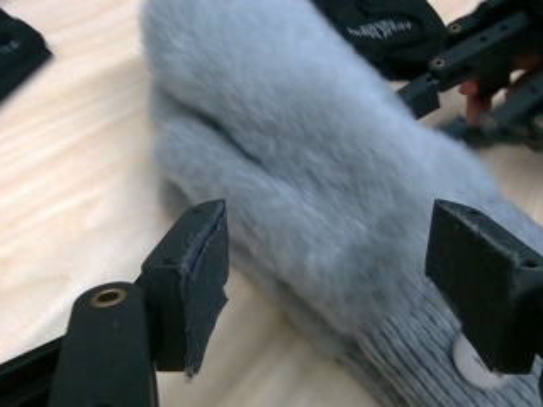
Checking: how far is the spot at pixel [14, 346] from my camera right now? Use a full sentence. In camera coordinates, the spot at pixel [14, 346] has a depth of 14.1 cm.
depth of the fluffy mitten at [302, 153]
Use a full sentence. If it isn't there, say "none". Seen from the camera, the fluffy mitten at [302, 153] lies at a depth of 14.4 cm.
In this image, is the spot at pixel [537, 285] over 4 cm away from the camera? yes
